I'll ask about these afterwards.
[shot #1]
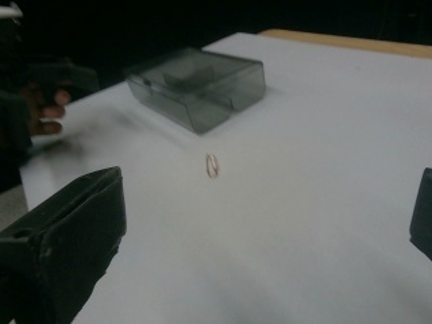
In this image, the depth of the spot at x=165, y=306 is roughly 19.6cm.
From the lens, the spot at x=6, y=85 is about 33.6cm away.
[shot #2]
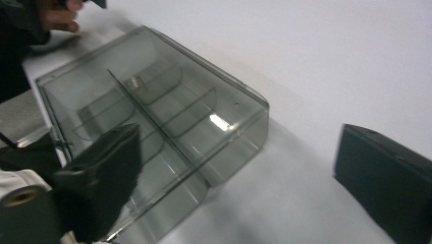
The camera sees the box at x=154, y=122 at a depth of 21.4cm.
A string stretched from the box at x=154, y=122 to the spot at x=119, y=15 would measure 27.7cm.
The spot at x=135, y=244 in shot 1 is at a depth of 24.5cm.
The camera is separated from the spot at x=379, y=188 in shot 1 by 22.7cm.
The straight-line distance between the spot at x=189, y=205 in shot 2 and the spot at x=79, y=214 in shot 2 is 11.1cm.
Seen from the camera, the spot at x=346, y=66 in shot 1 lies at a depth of 41.6cm.
